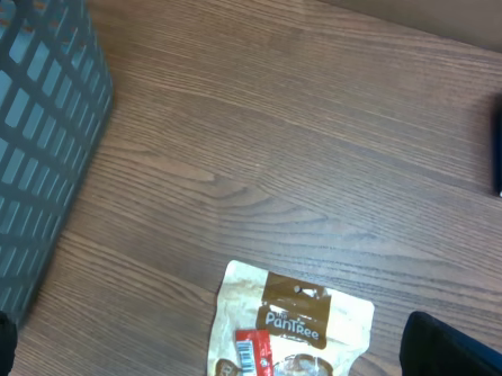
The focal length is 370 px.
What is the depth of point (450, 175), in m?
0.400
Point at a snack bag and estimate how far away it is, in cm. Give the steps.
Pixel: (292, 325)
Edge pixels: (211, 332), (355, 358)
Size in the image = √((355 − 211)² + (358 − 332)²) = 146 px
Actual size ≈ 14.7 cm
Depth = focal length × actual size ÷ size in the image = 370 × 14.7 ÷ 146 = 37.3 cm
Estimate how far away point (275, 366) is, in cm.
35.4
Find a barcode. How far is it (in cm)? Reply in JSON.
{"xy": [243, 345], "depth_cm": 36.1}
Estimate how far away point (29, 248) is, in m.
0.331
